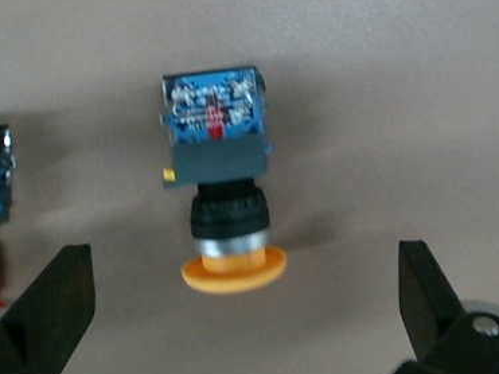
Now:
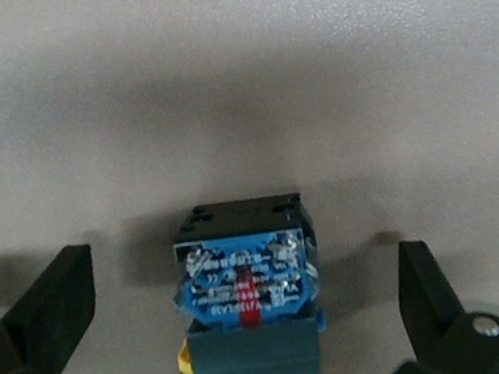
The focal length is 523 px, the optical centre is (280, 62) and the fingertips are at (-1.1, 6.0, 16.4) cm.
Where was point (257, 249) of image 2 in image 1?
[221, 84]
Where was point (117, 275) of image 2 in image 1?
[116, 126]
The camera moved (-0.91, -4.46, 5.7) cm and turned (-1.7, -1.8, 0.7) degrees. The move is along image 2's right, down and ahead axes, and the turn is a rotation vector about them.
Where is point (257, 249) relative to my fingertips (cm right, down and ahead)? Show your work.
In image 1: (221, 84)
Lens distortion: small
Corrected for the turn = (221, 84) rotated by (1.7, 1.8, -0.7) degrees = (238, 69)
Shift in y = 69 − 249 = -180 px
Pixels from centre = 69 − 62 = 7 px
Depth = (focal length × move down − pixels from centre × move ahead) ÷ shift = (523 × (-4.46) − 7 × 5.7) ÷ (-180) = (-2332.58 − 39.9) ÷ (-180) = -2372.48 ÷ (-180) = 13.2 cm
Right of the camera = (x − centre x) × depth ÷ focal length = (257 − 280) × 13.2 ÷ 523 = -0.6 cm
Down from the camera = (y − centre y) × depth ÷ focal length = (249 − 62) × 13.2 ÷ 523 = 4.7 cm
From the fingertips = (right, down, depth) − fingertips = (-0.6, 4.7, 13.2) − (-1.1, 6.0, 16.4) = (0.5, -1.3, -3.2) cm
Between the fingers? maybe
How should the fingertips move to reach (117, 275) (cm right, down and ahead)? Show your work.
In image 1: (116, 126)
Lens distortion: small
Corrected for the turn = (116, 126) rotated by (1.7, 1.8, -0.7) degrees = (135, 112)
Shift in y = 112 − 275 = -163 px
Pixels from centre = 112 − 62 = 50 px
Depth = (focal length × move down − pixels from centre × move ahead) ÷ shift = (523 × (-4.46) − 50 × 5.7) ÷ (-163) = (-2332.58 − 285) ÷ (-163) = -2617.58 ÷ (-163) = 16.1 cm
Right of the camera = (x − centre x) × depth ÷ focal length = (117 − 280) × 16.1 ÷ 523 = -5.0 cm
Down from the camera = (y − centre y) × depth ÷ focal length = (275 − 62) × 16.1 ÷ 523 = 6.6 cm
From the fingertips = (right, down, depth) − fingertips = (-5.0, 6.6, 16.1) − (-1.1, 6.0, 16.4) = (-3.9, 0.6, -0.3) cm
Between the fingers? maybe
